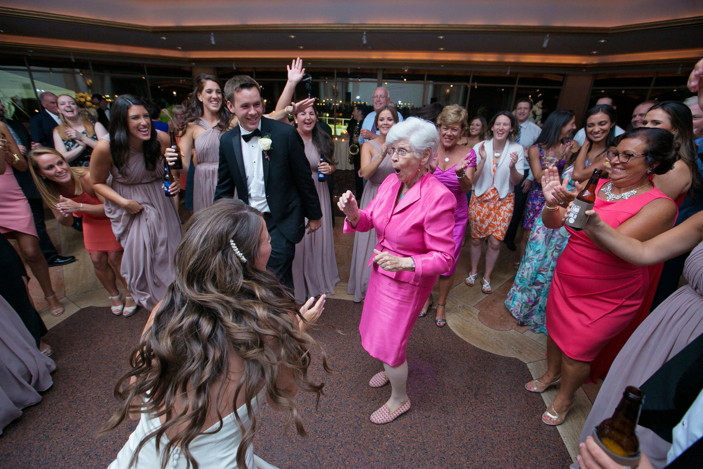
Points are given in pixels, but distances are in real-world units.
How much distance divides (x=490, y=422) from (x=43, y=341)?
358cm

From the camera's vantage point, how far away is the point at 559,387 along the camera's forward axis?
238 cm

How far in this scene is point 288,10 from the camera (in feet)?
24.1

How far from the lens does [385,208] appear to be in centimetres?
195

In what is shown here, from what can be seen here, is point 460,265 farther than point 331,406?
Yes

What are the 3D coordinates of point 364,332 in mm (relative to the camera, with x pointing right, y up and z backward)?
(79, -620, -2045)

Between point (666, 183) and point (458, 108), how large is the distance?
1545 mm

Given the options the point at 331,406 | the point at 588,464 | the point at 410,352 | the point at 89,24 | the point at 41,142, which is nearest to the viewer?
the point at 588,464

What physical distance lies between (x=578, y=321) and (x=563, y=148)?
2.05 m

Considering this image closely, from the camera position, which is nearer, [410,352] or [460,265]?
[410,352]

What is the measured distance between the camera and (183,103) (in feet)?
15.9

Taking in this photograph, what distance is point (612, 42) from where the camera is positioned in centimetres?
708

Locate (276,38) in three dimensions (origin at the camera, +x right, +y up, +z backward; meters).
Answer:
(-1.89, 4.94, -8.15)

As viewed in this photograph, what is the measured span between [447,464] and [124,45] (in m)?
12.1

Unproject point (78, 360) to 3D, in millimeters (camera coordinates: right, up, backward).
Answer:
(-2157, -996, -2553)

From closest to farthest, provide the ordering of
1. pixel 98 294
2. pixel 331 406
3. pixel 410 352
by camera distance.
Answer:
pixel 331 406 → pixel 410 352 → pixel 98 294

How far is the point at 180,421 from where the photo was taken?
1020 mm

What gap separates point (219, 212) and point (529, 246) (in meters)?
2.88

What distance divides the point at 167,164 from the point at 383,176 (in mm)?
1955

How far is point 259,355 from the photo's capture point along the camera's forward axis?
3.69 ft

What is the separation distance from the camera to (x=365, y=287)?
3.33 meters

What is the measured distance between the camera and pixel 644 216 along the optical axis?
5.33 ft

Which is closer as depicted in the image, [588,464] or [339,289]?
[588,464]
